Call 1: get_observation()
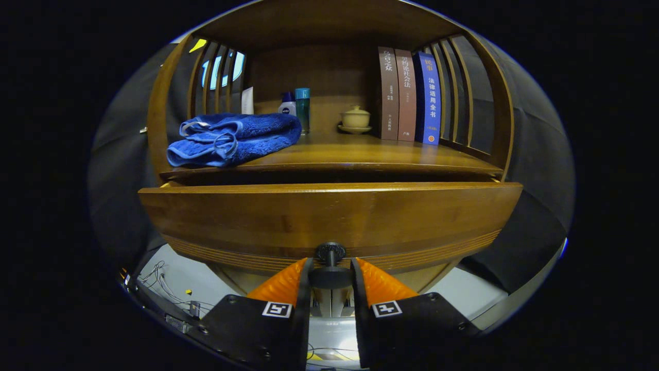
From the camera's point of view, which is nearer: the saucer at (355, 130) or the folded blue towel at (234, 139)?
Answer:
folded blue towel
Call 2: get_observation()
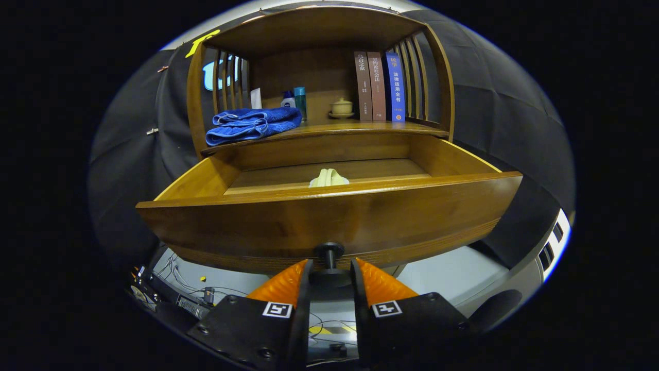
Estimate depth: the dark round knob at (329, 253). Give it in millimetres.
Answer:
131
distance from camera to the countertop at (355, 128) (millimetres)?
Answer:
283
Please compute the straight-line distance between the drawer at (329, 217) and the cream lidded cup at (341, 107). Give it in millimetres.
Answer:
468
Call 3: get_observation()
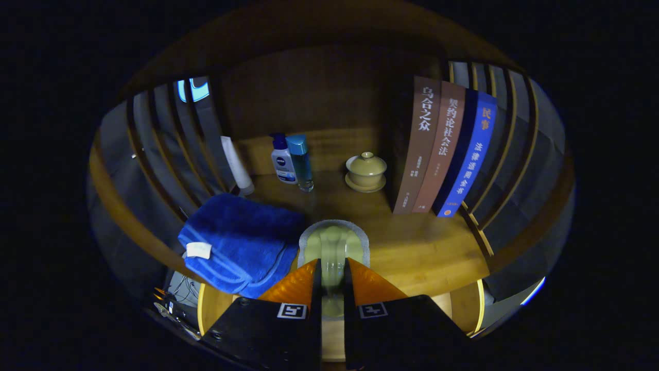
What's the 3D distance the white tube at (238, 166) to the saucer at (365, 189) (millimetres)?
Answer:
281
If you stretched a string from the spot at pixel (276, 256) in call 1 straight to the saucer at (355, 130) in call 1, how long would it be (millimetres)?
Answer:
347
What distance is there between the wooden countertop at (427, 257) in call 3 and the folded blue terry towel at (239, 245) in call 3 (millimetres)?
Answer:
281
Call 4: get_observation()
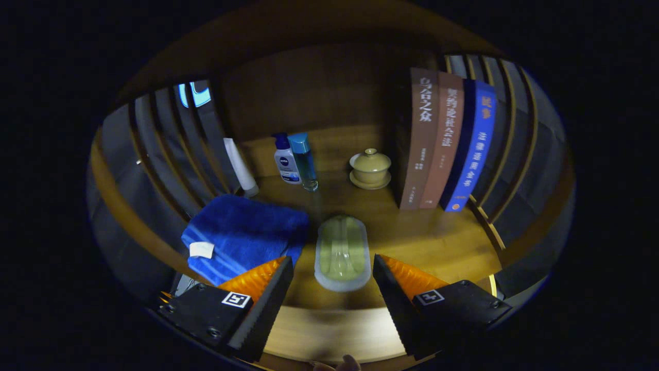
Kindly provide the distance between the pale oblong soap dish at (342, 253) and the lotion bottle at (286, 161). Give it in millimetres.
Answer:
253
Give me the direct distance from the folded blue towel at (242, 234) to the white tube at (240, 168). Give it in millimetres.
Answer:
192
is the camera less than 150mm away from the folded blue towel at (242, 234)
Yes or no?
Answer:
No
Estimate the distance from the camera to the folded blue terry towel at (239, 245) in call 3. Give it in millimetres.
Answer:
196
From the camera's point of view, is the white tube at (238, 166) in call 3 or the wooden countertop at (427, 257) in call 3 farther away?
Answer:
white tube
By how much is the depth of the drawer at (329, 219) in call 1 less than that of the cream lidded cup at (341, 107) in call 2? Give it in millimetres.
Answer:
335
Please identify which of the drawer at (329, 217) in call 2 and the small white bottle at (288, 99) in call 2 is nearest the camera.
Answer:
drawer
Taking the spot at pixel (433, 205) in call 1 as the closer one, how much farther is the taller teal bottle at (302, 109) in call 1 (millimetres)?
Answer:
238
